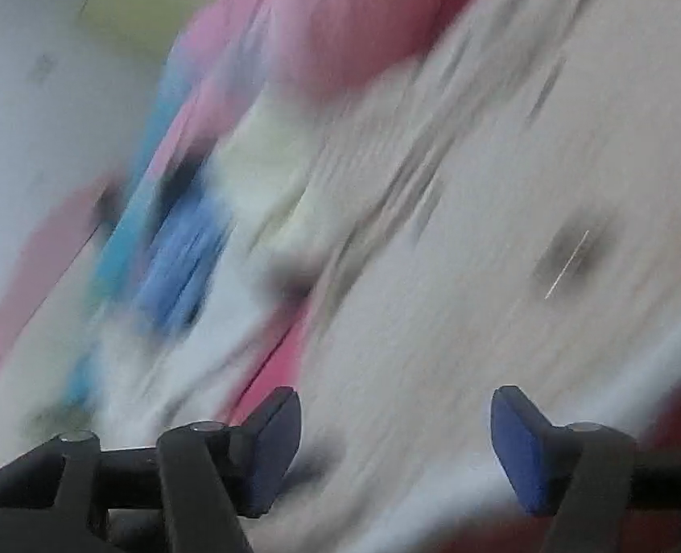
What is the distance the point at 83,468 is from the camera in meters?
0.079

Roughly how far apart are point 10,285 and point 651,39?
5.685 feet

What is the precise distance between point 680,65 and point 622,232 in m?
0.085

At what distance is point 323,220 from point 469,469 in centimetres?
42.7

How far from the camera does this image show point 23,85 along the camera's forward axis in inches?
81.82

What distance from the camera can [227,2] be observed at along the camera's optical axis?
1182 mm

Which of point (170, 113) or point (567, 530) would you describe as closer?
point (567, 530)

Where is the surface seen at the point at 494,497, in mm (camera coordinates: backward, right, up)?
(-215, 58, -85)

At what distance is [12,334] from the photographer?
1485 mm

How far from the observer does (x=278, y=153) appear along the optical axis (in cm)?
83.3

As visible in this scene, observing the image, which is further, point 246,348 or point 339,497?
point 246,348

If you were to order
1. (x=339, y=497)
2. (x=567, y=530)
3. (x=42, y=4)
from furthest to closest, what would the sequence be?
1. (x=42, y=4)
2. (x=339, y=497)
3. (x=567, y=530)

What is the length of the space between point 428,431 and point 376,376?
0.079 m

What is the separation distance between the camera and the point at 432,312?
1.031 feet

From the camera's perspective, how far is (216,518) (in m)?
0.069

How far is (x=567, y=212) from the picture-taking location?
0.833ft

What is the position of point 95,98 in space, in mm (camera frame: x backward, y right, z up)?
(-2259, -1021, 718)

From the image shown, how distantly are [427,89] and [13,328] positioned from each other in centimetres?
140.2

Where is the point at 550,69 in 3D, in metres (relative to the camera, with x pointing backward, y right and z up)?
(-0.360, 0.136, 0.136)

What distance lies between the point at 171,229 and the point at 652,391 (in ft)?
2.601

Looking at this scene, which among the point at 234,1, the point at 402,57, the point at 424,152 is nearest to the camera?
the point at 424,152

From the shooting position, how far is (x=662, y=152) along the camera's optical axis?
20.5 cm

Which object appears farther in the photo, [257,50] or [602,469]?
[257,50]
